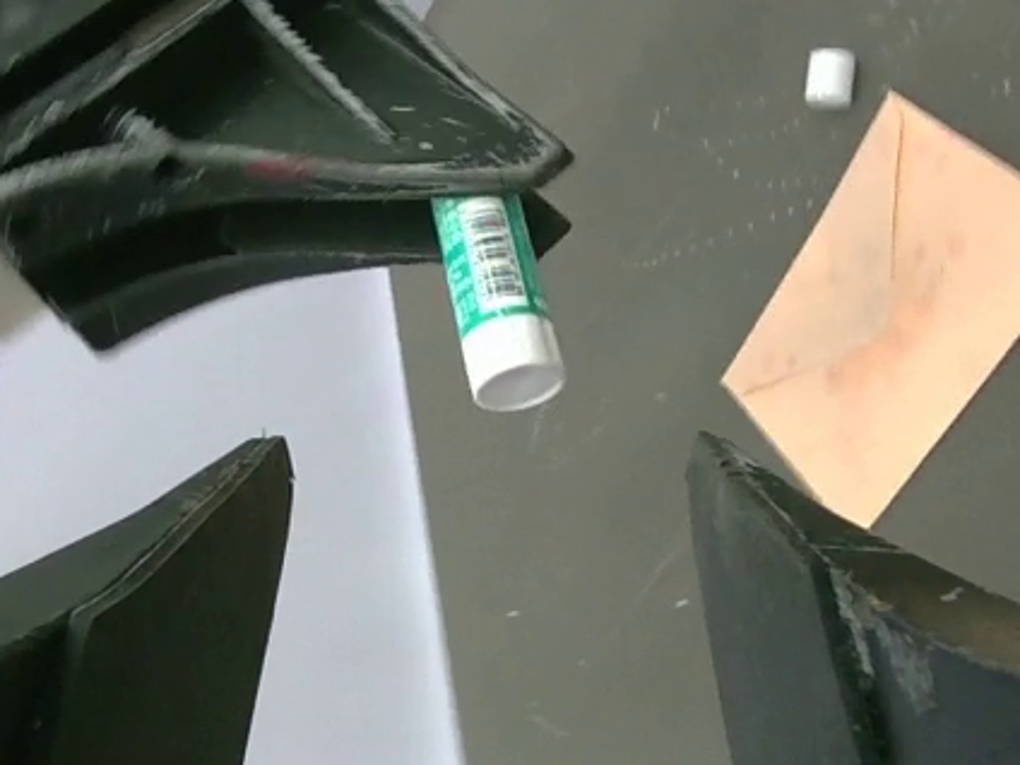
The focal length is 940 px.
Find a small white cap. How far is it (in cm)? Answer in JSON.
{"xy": [833, 66], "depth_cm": 41.9}
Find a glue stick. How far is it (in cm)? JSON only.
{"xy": [506, 335], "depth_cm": 18.4}
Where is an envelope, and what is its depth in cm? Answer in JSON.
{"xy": [934, 256], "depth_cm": 37.8}
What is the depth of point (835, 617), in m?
0.085
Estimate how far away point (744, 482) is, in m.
0.115
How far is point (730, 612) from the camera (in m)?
0.117
